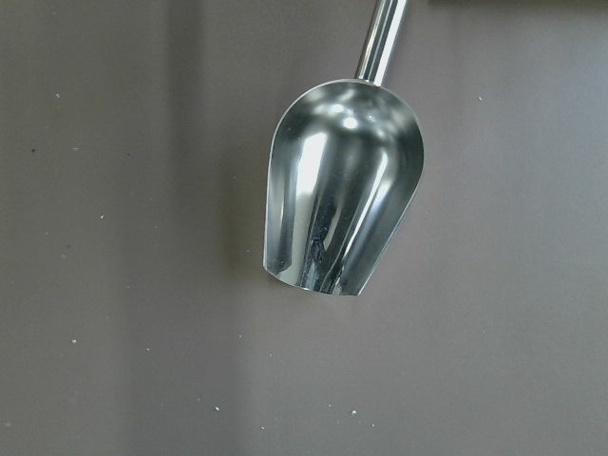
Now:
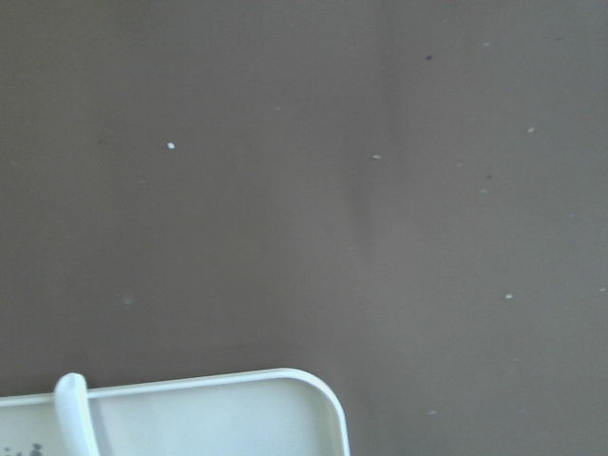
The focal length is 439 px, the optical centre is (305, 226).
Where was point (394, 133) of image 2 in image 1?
out of view
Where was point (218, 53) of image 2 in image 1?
out of view
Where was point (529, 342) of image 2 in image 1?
[89, 380]
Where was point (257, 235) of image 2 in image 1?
out of view
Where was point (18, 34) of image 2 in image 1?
out of view
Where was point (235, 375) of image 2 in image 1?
out of view
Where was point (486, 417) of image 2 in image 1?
[53, 435]
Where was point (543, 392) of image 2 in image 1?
[99, 423]
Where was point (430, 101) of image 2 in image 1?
[28, 182]
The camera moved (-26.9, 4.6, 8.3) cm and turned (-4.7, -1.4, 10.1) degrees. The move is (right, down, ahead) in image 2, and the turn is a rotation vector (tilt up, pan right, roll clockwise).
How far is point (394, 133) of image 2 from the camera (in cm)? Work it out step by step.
In image 1: out of view, so can't triangulate
Estimated depth ≈ 24.4 cm
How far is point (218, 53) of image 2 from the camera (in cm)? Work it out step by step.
In image 1: out of view, so can't triangulate
Estimated depth ≈ 23.8 cm
